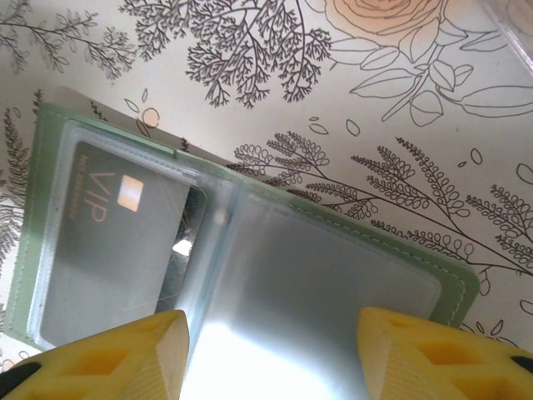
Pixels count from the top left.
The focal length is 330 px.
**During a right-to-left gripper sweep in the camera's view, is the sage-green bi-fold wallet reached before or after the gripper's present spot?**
after

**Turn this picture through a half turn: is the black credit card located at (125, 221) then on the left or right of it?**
right

